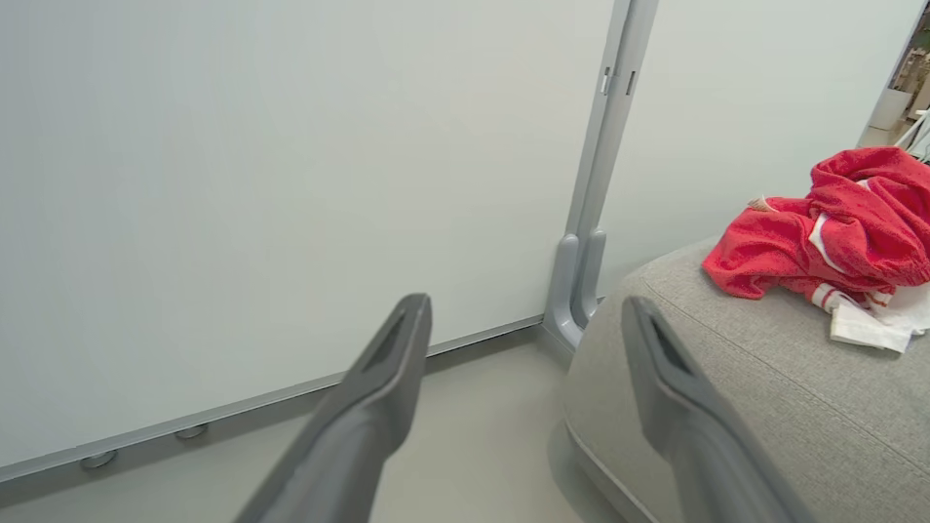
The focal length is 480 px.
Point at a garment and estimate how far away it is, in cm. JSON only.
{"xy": [848, 244], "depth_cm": 39.7}
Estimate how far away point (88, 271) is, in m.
0.43
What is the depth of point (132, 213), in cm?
43.3
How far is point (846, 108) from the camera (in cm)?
114.3
